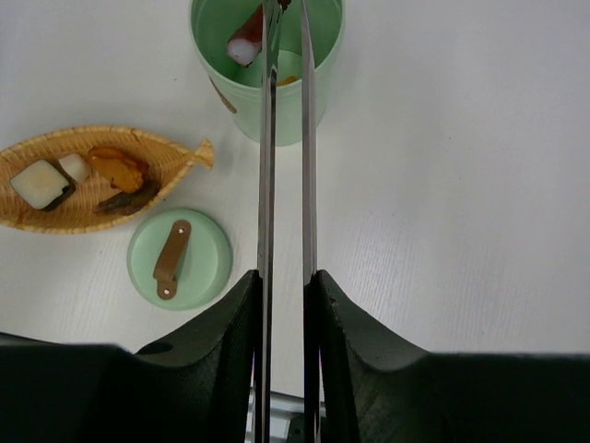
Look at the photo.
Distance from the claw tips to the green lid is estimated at 23.7 cm.
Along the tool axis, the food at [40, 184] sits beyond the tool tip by 18.1 cm.
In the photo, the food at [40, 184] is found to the left of the gripper.
